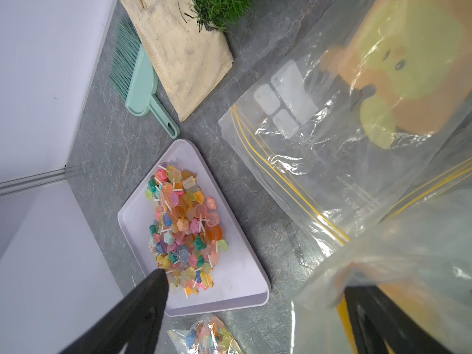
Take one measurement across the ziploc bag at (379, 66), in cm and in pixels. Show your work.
True size ≈ 14.1 cm
Endpoints: (325, 13), (448, 134)
Size in the image = √((448 − 325)² + (134 − 13)²) = 173 px
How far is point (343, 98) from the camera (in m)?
0.20
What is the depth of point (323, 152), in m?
0.22
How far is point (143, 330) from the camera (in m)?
0.08
